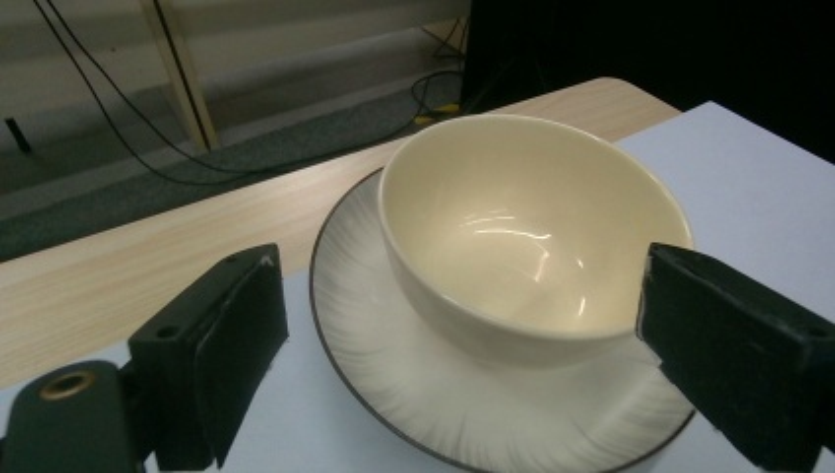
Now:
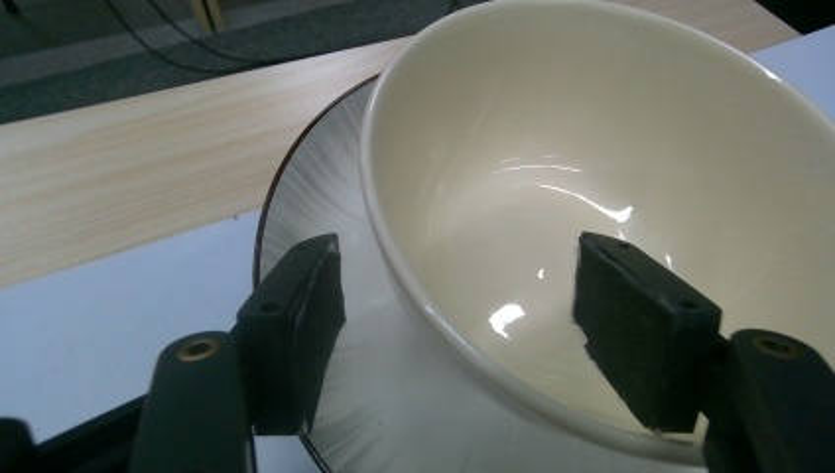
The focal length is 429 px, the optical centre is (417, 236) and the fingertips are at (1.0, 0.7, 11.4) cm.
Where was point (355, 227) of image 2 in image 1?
[371, 275]
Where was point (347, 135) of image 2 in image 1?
[359, 213]
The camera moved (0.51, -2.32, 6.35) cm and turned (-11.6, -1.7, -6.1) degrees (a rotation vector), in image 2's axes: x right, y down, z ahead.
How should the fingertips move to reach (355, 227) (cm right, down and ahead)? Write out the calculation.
Same point in image 1: (371, 275)
Lens distortion: small
Corrected for the turn = (371, 275) rotated by (11.6, 1.7, 6.1) degrees = (384, 184)
Parallax in y = 184 − 227 = -43 px
Pixels from centre = 184 − 236 = -52 px
Depth = (focal length × move down − pixels from centre × move ahead) ÷ parallax = (429 × (-2.32) − (-52) × 6.35) ÷ (-43) = (-995.28 − (-330.2)) ÷ (-43) = -665.08 ÷ (-43) = 15.5 cm
Right of the camera = (x − centre x) × depth ÷ focal length = (355 − 417) × 15.5 ÷ 429 = -2.2 cm
Down from the camera = (y − centre y) × depth ÷ focal length = (227 − 236) × 15.5 ÷ 429 = -0.3 cm
Offset = (right, down, depth) − fingertips = (-2.2, -0.3, 15.5) − (1.0, 0.7, 11.4) = (-3.2, -1.0, 4.1) cm
Would closing now pinch that exact spot? no
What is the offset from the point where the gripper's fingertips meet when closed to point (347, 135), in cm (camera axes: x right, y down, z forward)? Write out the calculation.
Same point in image 1: (359, 213)
Lens distortion: small
Corrected for the turn = (359, 213) rotated by (11.6, 1.7, 6.1) degrees = (378, 118)
Parallax in x = 378 − 347 = 31 px
Pixels from centre = 378 − 417 = -39 px
Depth = (focal length × move right − pixels from centre × move ahead) ÷ parallax = (429 × 0.51 − (-39) × 6.35) ÷ 31 = (218.79 − (-247.65)) ÷ 31 = 466.44 ÷ 31 = 15.0 cm
Right of the camera = (x − centre x) × depth ÷ focal length = (347 − 417) × 15.0 ÷ 429 = -2.4 cm
Down from the camera = (y − centre y) × depth ÷ focal length = (135 − 236) × 15.0 ÷ 429 = -3.5 cm
Offset = (right, down, depth) − fingertips = (-2.4, -3.5, 15.0) − (1.0, 0.7, 11.4) = (-3.4, -4.2, 3.6) cm
Would closing now pinch that exact spot? no
